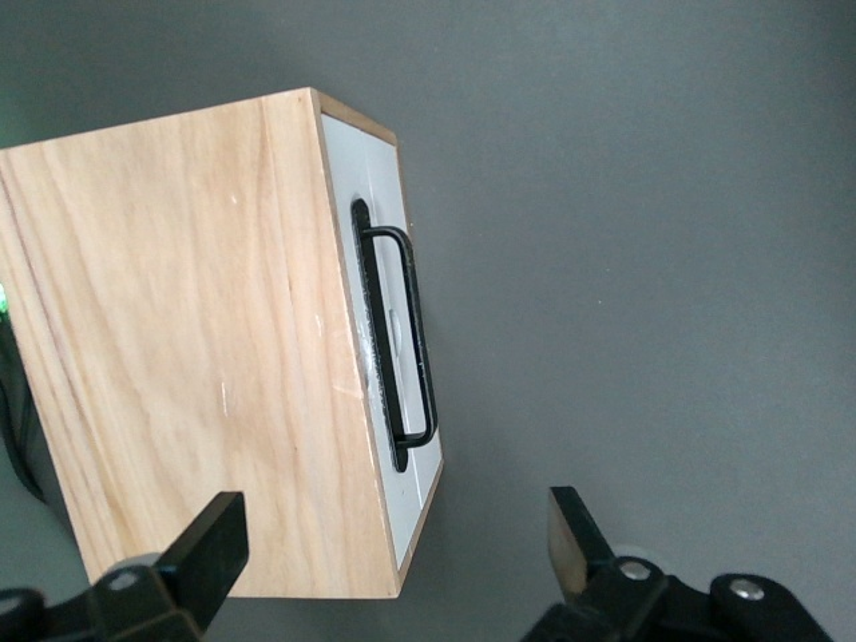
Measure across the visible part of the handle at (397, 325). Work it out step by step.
True size ≈ 16.4 cm
Opposite edges: (381, 227), (417, 447)
Size in pixels = √((417 − 381)² + (447 − 227)²) = 223 px
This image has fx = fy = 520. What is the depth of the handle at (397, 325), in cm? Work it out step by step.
Distance = focal length × true size / size in pixels = 520 × 16.4 / 223 = 38.2 cm
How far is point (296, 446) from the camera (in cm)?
35.3
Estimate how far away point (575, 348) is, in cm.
51.8
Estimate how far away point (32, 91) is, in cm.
56.5
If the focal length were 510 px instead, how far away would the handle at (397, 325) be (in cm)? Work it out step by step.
Distance = focal length × true size / size in pixels = 510 × 16.4 / 223 = 37.5 cm
